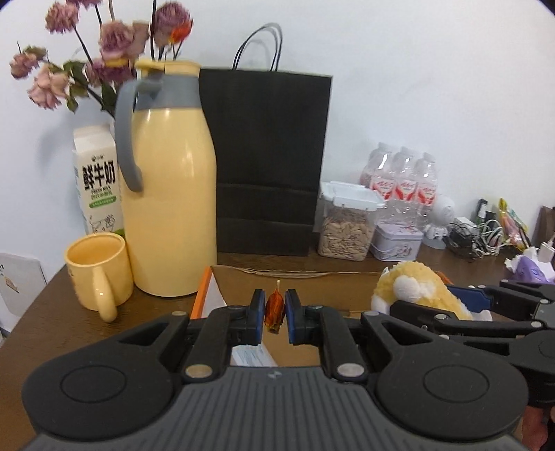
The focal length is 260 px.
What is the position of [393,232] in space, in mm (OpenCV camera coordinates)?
(233, 1, 473)

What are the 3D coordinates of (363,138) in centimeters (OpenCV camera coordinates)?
(19.1, -20.2, 51.4)

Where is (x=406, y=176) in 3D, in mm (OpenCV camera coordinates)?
(298, -126, 524)

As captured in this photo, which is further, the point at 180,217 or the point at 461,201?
the point at 461,201

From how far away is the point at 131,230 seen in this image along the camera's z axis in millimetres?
297

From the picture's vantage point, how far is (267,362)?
18.9 centimetres

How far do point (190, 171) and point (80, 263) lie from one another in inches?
8.38

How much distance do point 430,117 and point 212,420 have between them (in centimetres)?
67.3

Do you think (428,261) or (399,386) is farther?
(428,261)

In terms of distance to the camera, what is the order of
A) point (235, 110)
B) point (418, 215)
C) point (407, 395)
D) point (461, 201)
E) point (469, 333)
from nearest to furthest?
point (407, 395), point (469, 333), point (235, 110), point (418, 215), point (461, 201)

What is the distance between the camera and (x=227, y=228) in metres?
0.457

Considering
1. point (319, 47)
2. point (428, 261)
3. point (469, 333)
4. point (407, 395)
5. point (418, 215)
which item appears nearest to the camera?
point (407, 395)

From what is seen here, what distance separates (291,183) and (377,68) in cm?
33.2

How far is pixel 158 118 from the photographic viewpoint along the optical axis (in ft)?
0.833

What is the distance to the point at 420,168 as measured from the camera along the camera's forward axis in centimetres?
52.9

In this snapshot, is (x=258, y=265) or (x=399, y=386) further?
(x=258, y=265)

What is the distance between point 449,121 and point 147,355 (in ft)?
2.353

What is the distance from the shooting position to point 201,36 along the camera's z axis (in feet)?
1.294

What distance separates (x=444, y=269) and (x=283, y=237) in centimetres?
36.2

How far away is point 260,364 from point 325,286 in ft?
0.516

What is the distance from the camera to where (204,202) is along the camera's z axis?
0.322 m

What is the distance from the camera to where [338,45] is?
16.61 inches

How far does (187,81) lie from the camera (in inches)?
10.31
